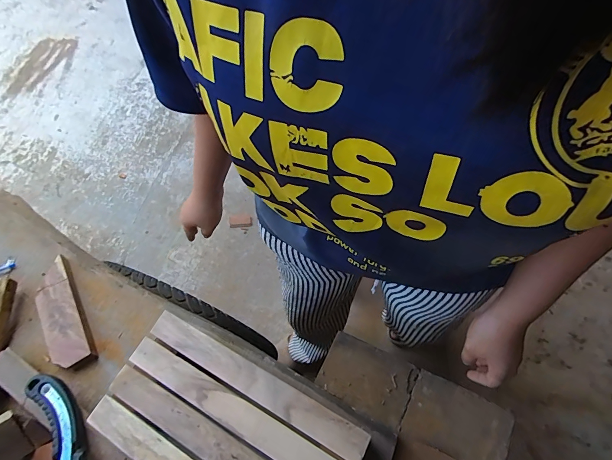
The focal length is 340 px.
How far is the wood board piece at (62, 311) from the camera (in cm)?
60.9
